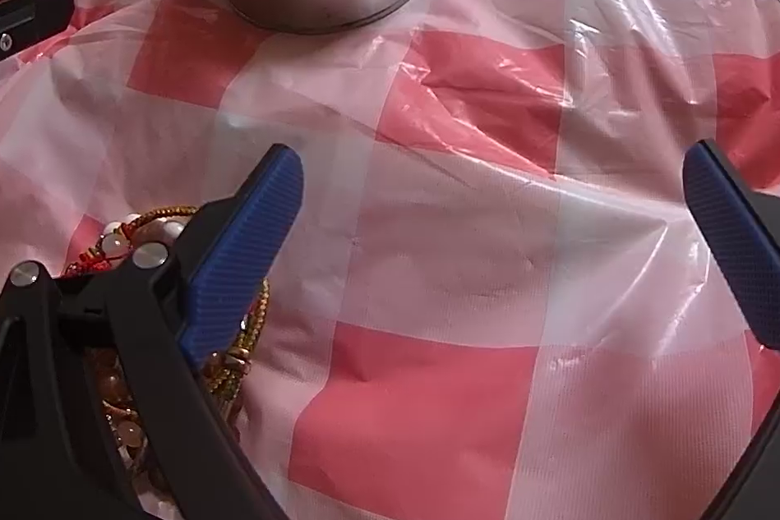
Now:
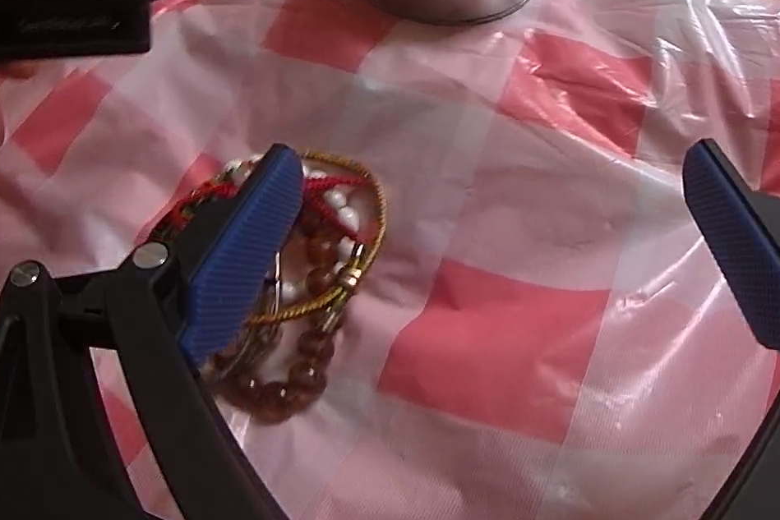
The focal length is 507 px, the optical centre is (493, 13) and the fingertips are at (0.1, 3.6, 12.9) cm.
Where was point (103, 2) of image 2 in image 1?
out of view
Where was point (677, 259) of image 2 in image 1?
[618, 297]
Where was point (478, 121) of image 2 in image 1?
[356, 153]
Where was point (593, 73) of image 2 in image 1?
[495, 73]
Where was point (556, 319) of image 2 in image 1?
[478, 388]
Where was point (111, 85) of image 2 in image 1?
out of view
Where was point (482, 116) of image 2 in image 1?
[360, 146]
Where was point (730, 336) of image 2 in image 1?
[691, 384]
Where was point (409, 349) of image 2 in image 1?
[312, 436]
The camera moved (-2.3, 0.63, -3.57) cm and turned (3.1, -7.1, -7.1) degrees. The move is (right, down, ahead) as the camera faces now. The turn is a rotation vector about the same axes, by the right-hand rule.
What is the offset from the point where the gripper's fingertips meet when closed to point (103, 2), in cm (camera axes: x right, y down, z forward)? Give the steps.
Same point in image 1: out of view, so can't triangulate
Depth by eye ≈ 11.2 cm
Right of the camera ≈ -11.1 cm
Down from the camera ≈ -0.3 cm
Offset = (right, down, depth) - fingertips = (-11.1, -0.3, 11.2) - (0.1, 3.6, 12.9) = (-11.2, -3.9, -1.7) cm
If I closed now, would that point be between the fingertips? no
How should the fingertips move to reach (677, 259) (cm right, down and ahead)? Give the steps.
Same point in image 1: (618, 297)
Lens distortion: significant, but it mostly cancels in the depth
Corrected for the turn = (618, 297) rotated by (-3.1, 7.1, 7.1) degrees = (651, 364)
Disparity in y = 364 - 259 = 105 px
Pixels from centre = 364 - 13 = 351 px
Depth = (focal length * move down - pixels from centre * move ahead) / disparity = (507 * 0.63 - 351 * (-3.57)) / 105 = (319.41 - (-1253.07)) / 105 = 1572.48 / 105 = 15.0 cm
Right of the camera ≈ 6.3 cm
Down from the camera ≈ 8.4 cm
Offset = (right, down, depth) - fingertips = (6.3, 8.4, 15.0) - (0.1, 3.6, 12.9) = (6.2, 4.8, 2.1) cm
If I closed now, would that point be between the fingertips? no
